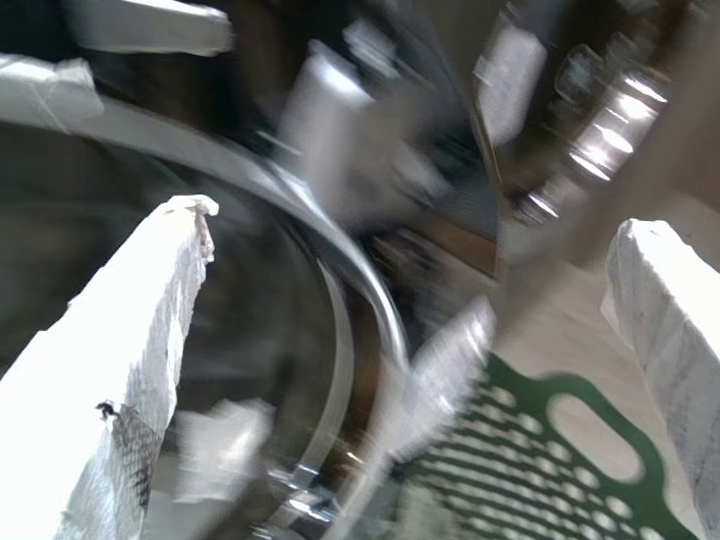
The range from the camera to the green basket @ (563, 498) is 28.3 in.
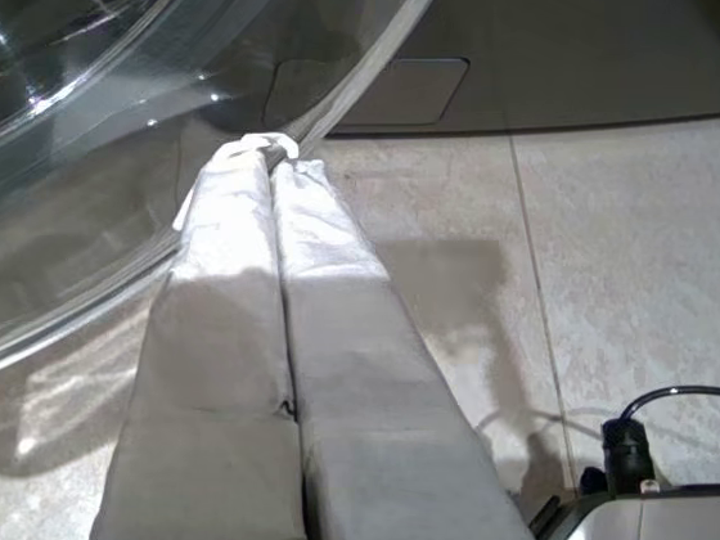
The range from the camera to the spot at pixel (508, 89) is 30.1 in.
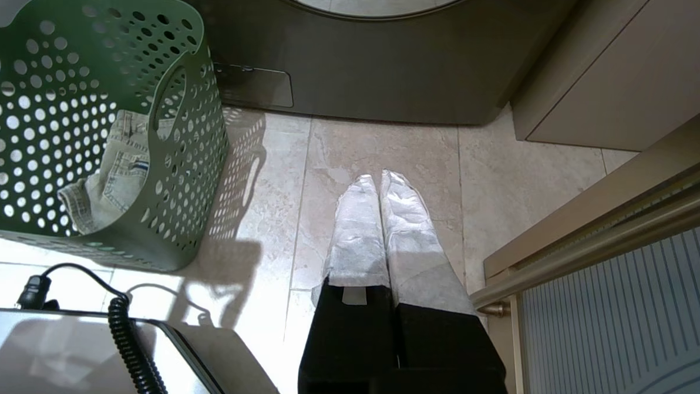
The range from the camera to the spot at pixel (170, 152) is 19.5 in.
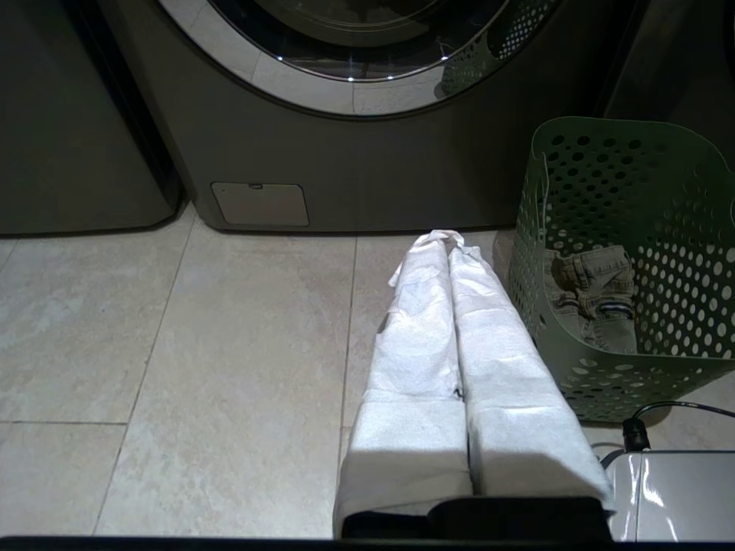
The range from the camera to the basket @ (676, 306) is 27.5 in.
